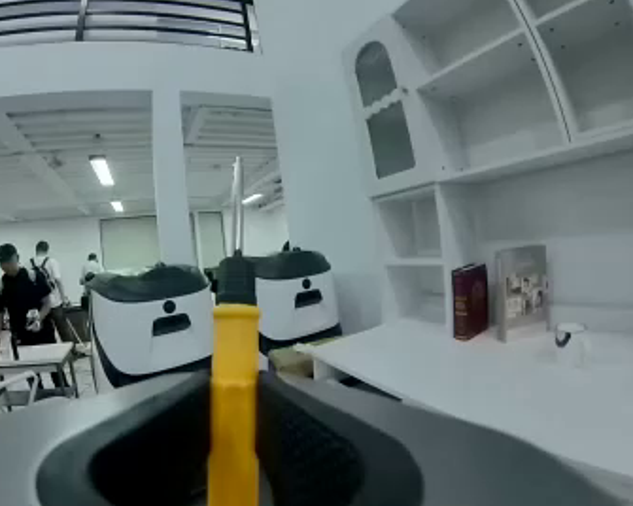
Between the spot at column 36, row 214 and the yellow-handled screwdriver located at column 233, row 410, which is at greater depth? the spot at column 36, row 214
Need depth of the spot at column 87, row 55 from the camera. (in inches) 51.8in
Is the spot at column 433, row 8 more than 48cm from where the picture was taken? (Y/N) Y
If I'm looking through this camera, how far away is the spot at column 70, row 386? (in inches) 65.5in
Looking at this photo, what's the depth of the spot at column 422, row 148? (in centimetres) 91.6cm
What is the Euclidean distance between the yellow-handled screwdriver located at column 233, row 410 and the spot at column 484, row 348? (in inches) 37.0in
